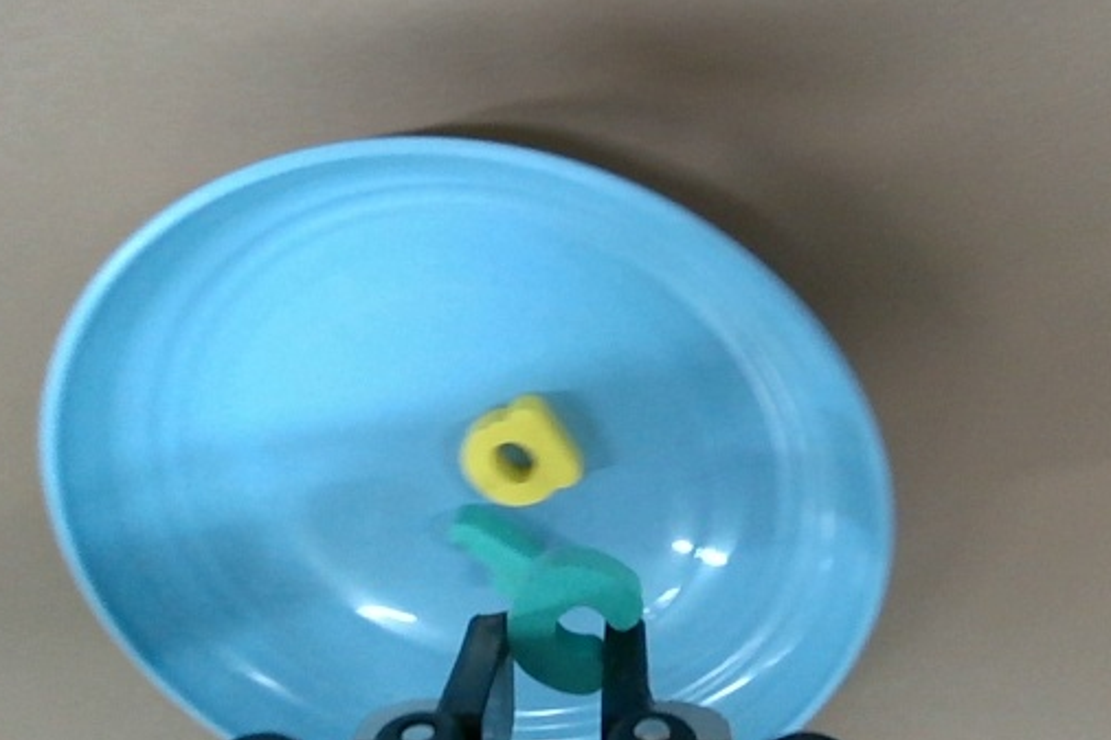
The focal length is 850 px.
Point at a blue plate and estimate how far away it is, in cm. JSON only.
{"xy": [277, 367], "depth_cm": 20.2}
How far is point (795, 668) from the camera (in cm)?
21.6
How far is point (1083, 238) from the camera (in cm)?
18.4
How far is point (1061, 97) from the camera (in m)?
0.17
